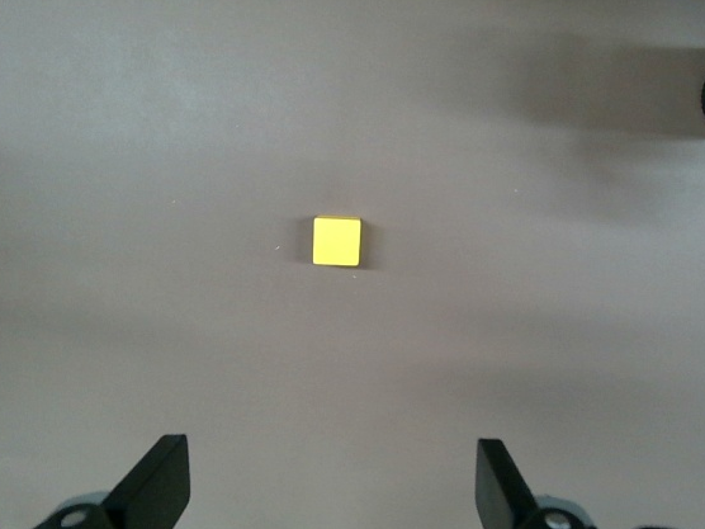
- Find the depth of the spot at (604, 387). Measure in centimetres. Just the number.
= 59.6
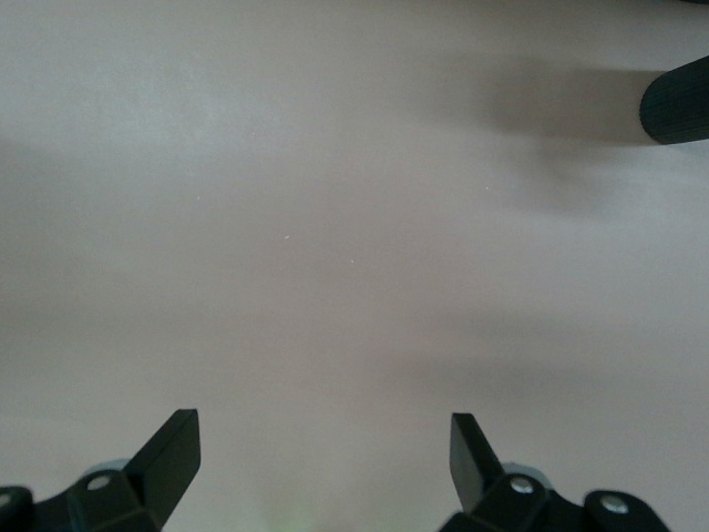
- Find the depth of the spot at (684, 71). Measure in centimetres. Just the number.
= 49.5
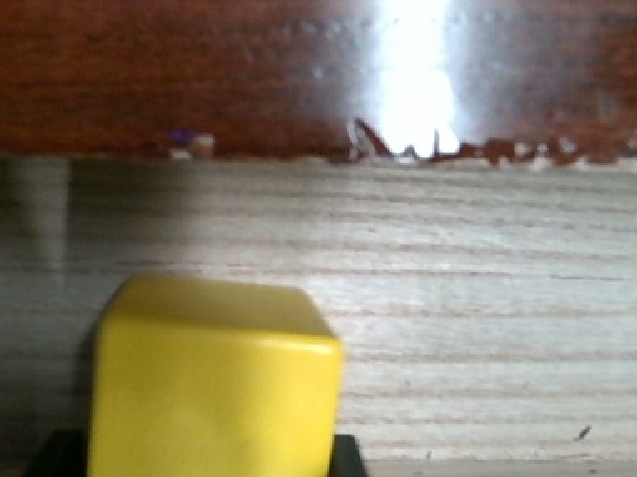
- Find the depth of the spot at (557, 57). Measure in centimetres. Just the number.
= 9.4
